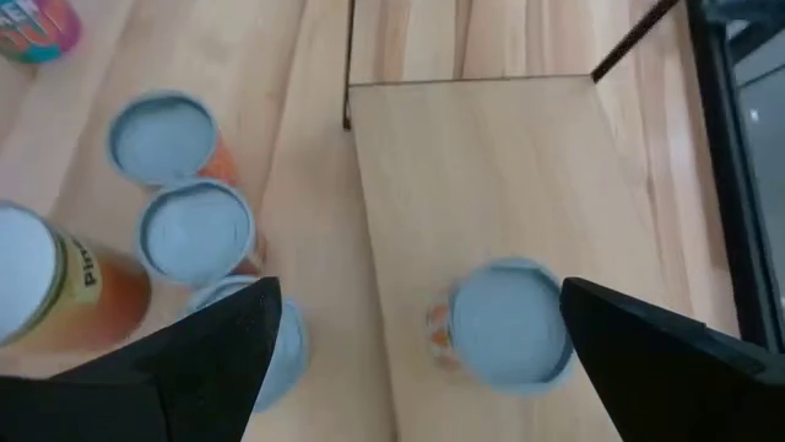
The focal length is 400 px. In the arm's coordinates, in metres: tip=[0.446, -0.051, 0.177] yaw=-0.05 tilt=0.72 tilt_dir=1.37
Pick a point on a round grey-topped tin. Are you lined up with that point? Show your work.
Round grey-topped tin: at (162, 141)
Going straight down, the gripper lands at: (368, 339)
Offset right in the picture: about -0.137 m
Offset up in the picture: about 0.111 m
Picture right, in the arm's axes = (cos(yaw), sin(yaw)) = (cos(-0.05), sin(-0.05)) = (0.999, -0.050)
Picture up, in the arm's axes = (-sin(yaw), cos(yaw)) = (0.050, 0.999)
Move = offset right * picture right + offset up * picture up = -0.137 * (0.999, -0.050) + 0.111 * (0.050, 0.999) = (-0.131, 0.118) m
Target = tip + move = (0.446, -0.051) + (-0.131, 0.118) = (0.315, 0.067) m
Distance to move = sqrt((-0.131)^2 + 0.118^2) = 0.176 m
Lined up (within 0.02 m)? 0.176 >= 0.02, so no
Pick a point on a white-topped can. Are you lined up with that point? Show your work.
White-topped can: at (198, 247)
Going straight down, the gripper lands at: (368, 339)
Offset right in the picture: about -0.105 m
Offset up in the picture: about 0.046 m
Picture right, in the arm's axes = (cos(yaw), sin(yaw)) = (cos(-0.05), sin(-0.05)) = (0.999, -0.050)
Picture up, in the arm's axes = (-sin(yaw), cos(yaw)) = (0.050, 0.999)
Move = offset right * picture right + offset up * picture up = -0.105 * (0.999, -0.050) + 0.046 * (0.050, 0.999) = (-0.103, 0.051) m
Target = tip + move = (0.446, -0.051) + (-0.103, 0.051) = (0.343, 0.000) m
Distance to move = sqrt((-0.103)^2 + 0.051^2) = 0.115 m
Lined up (within 0.02 m)? 0.115 >= 0.02, so no
